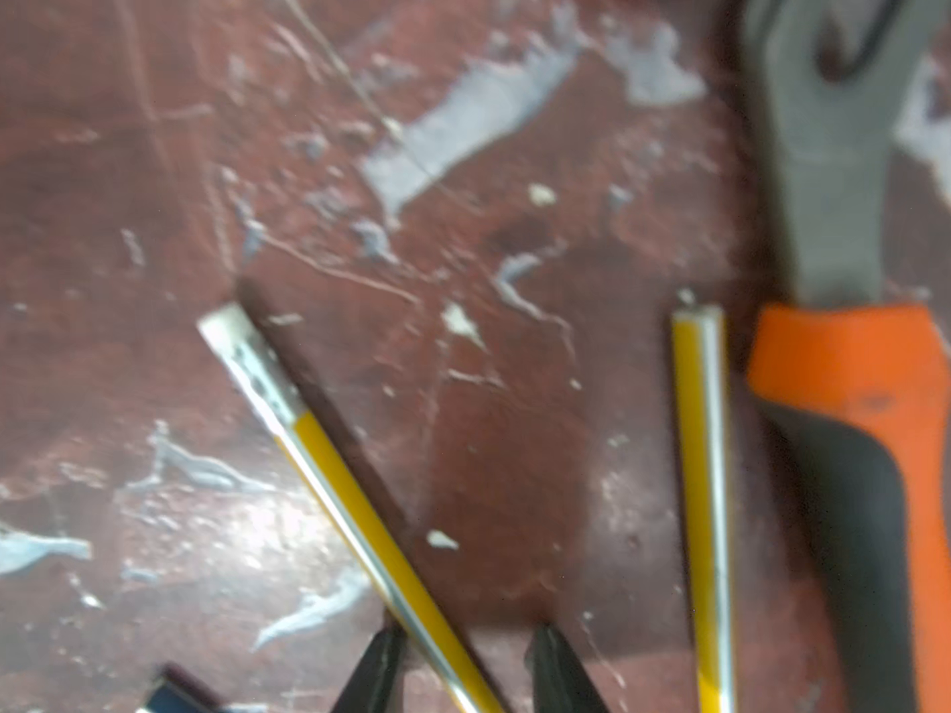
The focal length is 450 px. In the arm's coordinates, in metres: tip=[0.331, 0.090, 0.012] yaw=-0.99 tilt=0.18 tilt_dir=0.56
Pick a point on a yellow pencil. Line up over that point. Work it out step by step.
Yellow pencil: at (349, 488)
Going straight down, the gripper lands at: (469, 650)
Error right in the image ≈ -0.023 m
Error up in the image ≈ 0.036 m
Image right, in the arm's axes = (cos(yaw), sin(yaw)) = (cos(-0.99), sin(-0.99)) = (0.549, -0.836)
Image up, in the arm's axes = (-sin(yaw), cos(yaw)) = (0.836, 0.549)
Move = error right × image right + error up × image up = -0.023 × (0.549, -0.836) + 0.036 × (0.836, 0.549) = (0.017, 0.039) m
New position = tip + move = (0.331, 0.090) + (0.017, 0.039) = (0.348, 0.129) m
Distance to move = √(0.017² + 0.039²) = 0.043 m
Lined up before moving (within 0.02 m)? 0.043 ≥ 0.02, so no
